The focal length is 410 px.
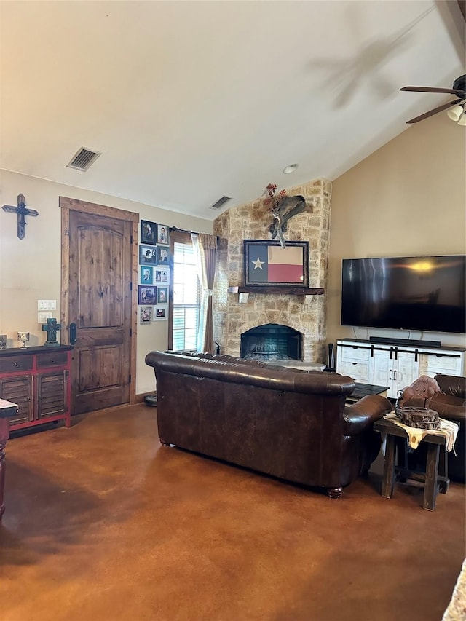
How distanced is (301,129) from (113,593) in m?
4.86

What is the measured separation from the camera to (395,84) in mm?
4676

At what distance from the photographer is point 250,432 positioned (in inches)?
129

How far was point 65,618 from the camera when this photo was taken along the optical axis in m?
1.86

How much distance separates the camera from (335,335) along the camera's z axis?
6.60m

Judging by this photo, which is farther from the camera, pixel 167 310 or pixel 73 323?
pixel 167 310

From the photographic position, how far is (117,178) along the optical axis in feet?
16.1

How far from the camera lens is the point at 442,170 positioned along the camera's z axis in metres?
5.65

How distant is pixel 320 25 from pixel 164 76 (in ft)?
4.67

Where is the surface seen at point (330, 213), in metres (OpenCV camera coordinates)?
(1.57, -1.56, 6.61)

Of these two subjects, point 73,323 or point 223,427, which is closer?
point 223,427

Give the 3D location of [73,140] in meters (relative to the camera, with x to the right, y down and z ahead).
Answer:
(-1.61, -1.71, 4.12)

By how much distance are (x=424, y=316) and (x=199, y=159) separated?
3.64m

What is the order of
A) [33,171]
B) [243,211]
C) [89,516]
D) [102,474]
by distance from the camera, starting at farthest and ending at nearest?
1. [243,211]
2. [33,171]
3. [102,474]
4. [89,516]

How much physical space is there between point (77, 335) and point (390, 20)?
456 cm

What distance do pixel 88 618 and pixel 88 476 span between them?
154cm

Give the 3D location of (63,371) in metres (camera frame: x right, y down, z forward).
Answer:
(-1.81, 0.66, 4.39)

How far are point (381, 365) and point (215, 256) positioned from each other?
2952 mm

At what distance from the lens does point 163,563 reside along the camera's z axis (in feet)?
7.40

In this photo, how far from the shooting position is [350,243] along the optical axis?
646 centimetres

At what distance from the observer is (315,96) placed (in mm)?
4449

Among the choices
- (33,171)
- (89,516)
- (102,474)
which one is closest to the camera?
(89,516)

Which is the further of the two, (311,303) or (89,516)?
(311,303)
